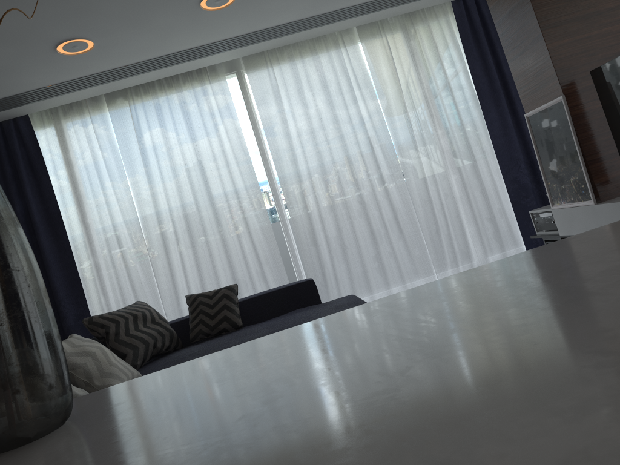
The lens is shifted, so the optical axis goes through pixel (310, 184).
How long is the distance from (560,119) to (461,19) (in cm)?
206

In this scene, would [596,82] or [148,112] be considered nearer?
[596,82]

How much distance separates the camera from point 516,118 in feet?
16.7

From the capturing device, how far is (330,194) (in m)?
4.82

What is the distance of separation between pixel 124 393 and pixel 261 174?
14.6 ft

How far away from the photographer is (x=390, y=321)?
52 centimetres

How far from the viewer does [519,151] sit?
16.4 feet

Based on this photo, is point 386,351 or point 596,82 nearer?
point 386,351

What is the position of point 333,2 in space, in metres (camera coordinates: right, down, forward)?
(0.19, -1.46, 4.29)

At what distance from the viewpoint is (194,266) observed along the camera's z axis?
15.6 feet

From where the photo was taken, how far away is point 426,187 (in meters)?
4.89

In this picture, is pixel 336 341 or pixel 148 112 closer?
pixel 336 341

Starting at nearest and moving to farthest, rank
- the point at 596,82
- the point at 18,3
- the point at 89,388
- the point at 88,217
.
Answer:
the point at 89,388 → the point at 18,3 → the point at 596,82 → the point at 88,217

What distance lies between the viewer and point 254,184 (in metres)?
4.87

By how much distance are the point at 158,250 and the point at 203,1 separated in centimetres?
226

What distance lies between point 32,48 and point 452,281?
3.68 metres

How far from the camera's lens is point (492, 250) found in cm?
495

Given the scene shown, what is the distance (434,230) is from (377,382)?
4.68 metres

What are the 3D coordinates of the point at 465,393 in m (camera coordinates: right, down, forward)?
(0.08, 0.11, 0.29)

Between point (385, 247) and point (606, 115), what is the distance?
2206 millimetres

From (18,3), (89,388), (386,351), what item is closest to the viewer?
(386,351)

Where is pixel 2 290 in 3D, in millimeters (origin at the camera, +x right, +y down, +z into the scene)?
(-3331, 1151, 5798)

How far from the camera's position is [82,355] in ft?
8.99
